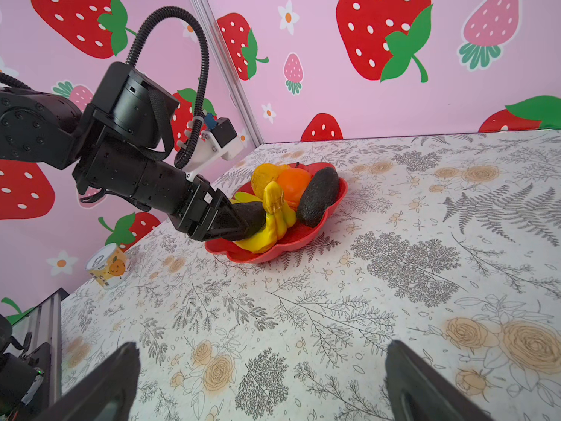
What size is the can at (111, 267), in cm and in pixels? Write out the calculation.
Real size: about 7.3 cm
Endpoints: (97, 252), (120, 277)
Size in the image = sqrt((120 - 97)^2 + (277 - 252)^2) = 34 px
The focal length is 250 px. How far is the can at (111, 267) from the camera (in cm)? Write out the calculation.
Distance = focal length * real size / size in the image = 250 * 7.3 / 34 = 53.7 cm
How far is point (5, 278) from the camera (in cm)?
59.3
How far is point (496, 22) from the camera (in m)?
0.38
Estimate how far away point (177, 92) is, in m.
0.77
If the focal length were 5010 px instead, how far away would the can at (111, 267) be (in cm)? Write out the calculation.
Distance = focal length * real size / size in the image = 5010 * 7.3 / 34 = 1075.7 cm
